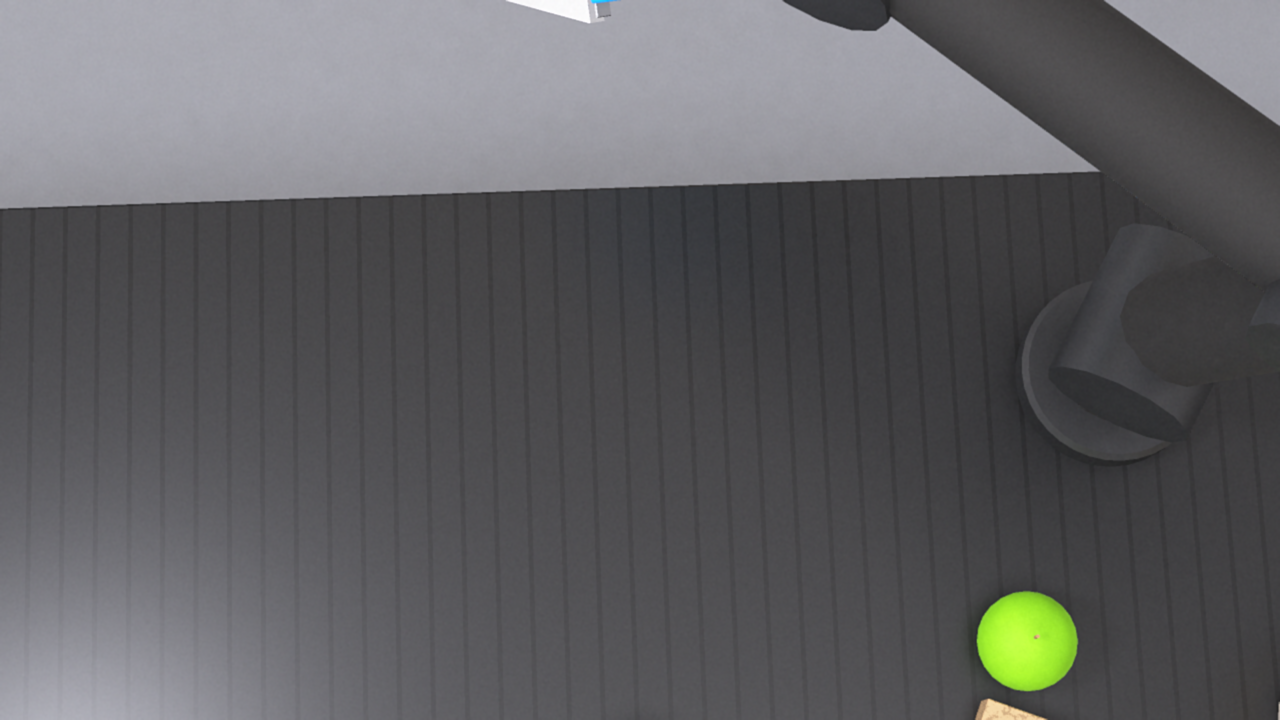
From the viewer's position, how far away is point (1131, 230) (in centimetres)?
148.4

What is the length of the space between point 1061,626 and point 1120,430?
0.147m

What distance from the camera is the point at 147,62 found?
2581 millimetres

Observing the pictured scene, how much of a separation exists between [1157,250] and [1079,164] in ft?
3.698

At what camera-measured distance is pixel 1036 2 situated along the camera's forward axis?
1.250 m

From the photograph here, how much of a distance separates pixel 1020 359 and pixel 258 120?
1204mm

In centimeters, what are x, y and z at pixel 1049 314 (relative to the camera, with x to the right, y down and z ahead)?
(28.5, -3.2, 161.3)

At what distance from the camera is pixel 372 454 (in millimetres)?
1624

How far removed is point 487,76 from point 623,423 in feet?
3.378

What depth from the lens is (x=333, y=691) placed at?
62.66 inches

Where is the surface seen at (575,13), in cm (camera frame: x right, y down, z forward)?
(-4.0, -21.4, 143.1)

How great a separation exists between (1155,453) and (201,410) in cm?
66.8

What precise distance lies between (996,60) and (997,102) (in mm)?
1341

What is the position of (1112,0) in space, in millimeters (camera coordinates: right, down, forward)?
(531, -404, 2606)

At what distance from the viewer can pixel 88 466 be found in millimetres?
1621

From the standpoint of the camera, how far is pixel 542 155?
2.564 metres

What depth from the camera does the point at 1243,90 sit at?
2.587 metres

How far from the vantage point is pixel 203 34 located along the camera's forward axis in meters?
2.588
